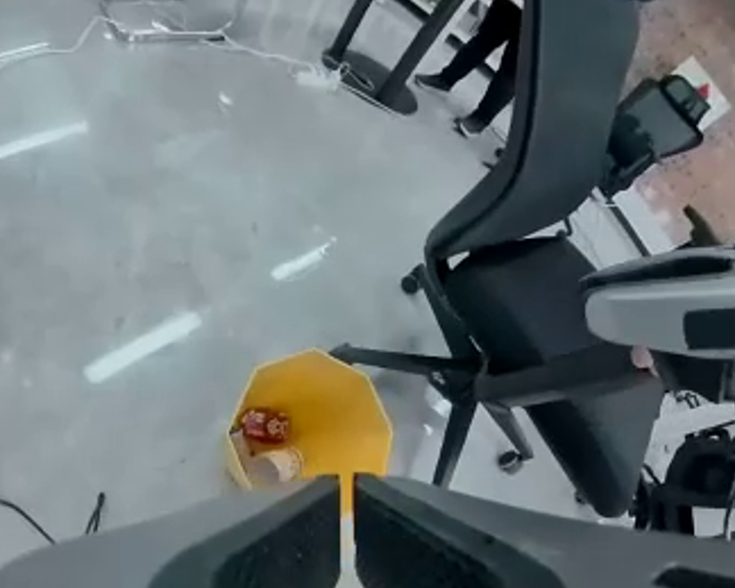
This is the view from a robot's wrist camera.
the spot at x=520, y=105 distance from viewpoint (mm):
414
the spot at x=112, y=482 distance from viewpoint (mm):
462
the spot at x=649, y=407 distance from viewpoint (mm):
554
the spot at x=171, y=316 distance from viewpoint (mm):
654
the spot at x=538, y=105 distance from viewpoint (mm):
403
